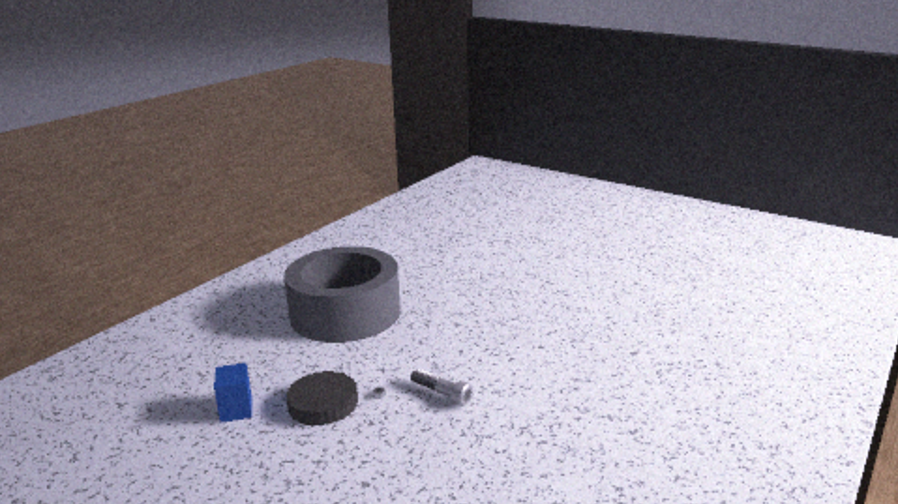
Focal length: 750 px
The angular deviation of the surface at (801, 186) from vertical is 0 deg.
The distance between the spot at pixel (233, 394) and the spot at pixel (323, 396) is 6.7 cm.
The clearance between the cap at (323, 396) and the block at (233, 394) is 2.7 cm.
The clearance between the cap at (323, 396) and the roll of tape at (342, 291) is 6.4 cm.
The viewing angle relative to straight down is 65 deg.
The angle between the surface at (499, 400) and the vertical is 90 deg.
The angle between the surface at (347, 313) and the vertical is 0 deg.
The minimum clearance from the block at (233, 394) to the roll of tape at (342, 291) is 9.1 cm.
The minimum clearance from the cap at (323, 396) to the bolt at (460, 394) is 4.4 cm.
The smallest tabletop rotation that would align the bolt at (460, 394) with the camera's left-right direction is 36 deg.
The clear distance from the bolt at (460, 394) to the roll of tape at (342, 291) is 8.6 cm.
